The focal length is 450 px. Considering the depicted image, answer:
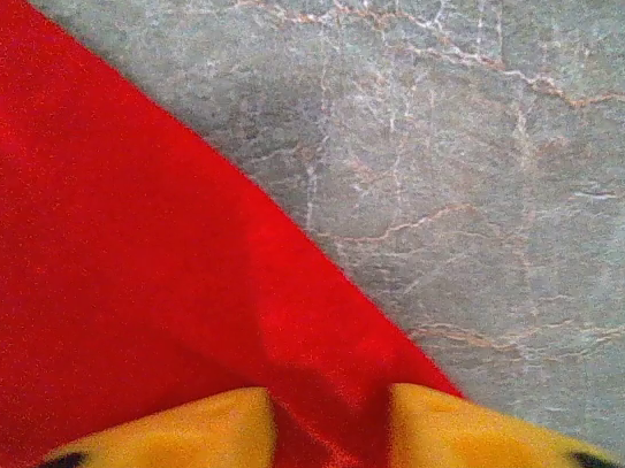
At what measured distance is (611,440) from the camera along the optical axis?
10.7 cm

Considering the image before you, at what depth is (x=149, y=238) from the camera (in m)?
0.079

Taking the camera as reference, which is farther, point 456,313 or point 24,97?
point 456,313

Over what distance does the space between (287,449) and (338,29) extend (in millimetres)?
82

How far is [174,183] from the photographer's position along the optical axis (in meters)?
0.078

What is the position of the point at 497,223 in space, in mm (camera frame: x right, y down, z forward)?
(38, -2, 92)

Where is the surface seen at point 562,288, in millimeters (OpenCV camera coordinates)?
(55, 12, 97)

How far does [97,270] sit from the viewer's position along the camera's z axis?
0.080m

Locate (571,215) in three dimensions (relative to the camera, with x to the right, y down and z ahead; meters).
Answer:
(0.055, -0.004, 0.094)

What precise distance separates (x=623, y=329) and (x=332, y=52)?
0.090m

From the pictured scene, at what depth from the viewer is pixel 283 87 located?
81 mm

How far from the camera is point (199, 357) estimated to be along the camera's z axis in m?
0.085

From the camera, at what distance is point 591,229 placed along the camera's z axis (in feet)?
0.312

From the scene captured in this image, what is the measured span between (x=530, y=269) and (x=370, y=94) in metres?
0.051

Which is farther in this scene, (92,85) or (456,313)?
(456,313)

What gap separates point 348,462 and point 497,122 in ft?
0.250

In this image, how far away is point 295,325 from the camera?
86 mm

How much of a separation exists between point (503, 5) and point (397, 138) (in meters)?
0.032

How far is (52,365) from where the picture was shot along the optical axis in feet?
0.271

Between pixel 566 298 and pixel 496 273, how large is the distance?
0.019m
